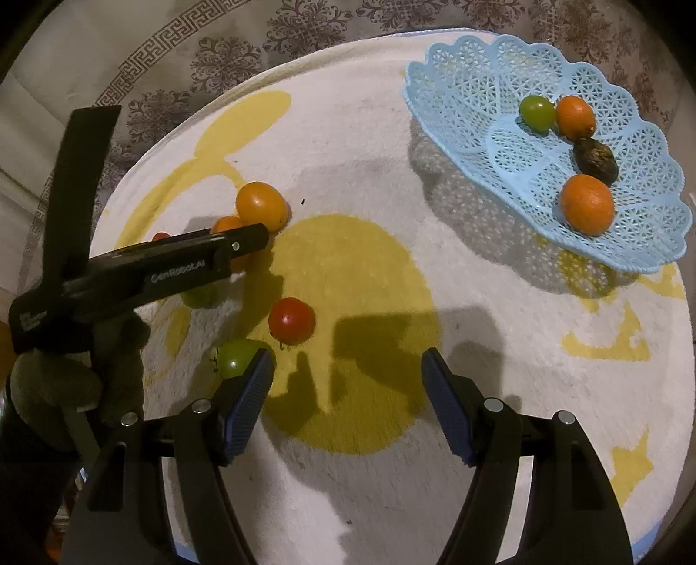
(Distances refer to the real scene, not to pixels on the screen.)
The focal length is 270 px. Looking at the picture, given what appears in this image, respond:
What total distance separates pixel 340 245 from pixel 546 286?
5.13 inches

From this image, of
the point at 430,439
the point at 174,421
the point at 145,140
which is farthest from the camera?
the point at 145,140

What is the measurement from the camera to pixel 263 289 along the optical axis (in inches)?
7.29

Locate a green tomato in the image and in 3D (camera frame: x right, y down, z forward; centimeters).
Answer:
(537,113), at (14.1, -12.5, 12.6)

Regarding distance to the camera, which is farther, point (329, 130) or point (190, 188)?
point (190, 188)

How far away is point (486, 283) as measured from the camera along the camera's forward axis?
0.436ft

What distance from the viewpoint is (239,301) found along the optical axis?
0.189m

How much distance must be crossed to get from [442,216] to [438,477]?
0.154 m

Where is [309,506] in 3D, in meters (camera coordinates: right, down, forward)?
(-0.023, 0.143, 0.127)

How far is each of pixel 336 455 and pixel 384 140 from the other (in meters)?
0.223

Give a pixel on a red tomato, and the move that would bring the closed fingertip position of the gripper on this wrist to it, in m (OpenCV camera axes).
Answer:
(292, 321), offset (-0.032, -0.016, 0.021)

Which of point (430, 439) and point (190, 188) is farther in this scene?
point (190, 188)

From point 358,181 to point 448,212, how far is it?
6.9 cm

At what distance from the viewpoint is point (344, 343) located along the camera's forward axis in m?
0.154

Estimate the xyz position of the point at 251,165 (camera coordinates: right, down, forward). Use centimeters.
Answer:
(-9.2, -11.7, 23.2)

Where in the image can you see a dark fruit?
(596,161)

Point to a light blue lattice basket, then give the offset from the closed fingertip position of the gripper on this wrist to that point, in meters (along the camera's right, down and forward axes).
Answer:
[435,109], offset (0.057, -0.150, 0.009)

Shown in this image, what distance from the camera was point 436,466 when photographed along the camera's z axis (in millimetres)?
114

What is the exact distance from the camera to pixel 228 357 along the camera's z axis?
14.4 cm

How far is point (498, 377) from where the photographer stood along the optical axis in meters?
0.117

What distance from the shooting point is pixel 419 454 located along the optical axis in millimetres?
120
